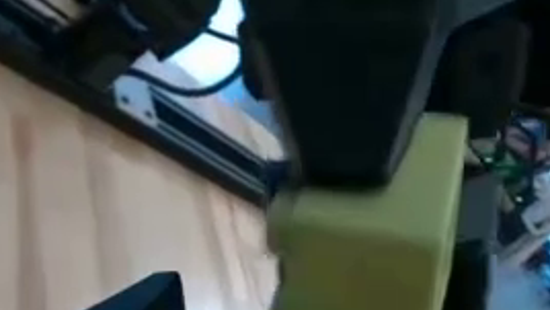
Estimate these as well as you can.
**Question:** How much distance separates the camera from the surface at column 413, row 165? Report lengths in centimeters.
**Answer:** 9cm

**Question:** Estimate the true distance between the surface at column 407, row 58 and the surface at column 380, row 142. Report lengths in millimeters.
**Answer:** 17mm

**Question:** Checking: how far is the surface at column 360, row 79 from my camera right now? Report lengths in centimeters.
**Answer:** 10cm

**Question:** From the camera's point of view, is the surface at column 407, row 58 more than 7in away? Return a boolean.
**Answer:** false

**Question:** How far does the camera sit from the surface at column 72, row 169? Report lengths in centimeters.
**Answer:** 56cm

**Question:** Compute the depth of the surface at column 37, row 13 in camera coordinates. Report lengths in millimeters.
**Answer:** 603mm

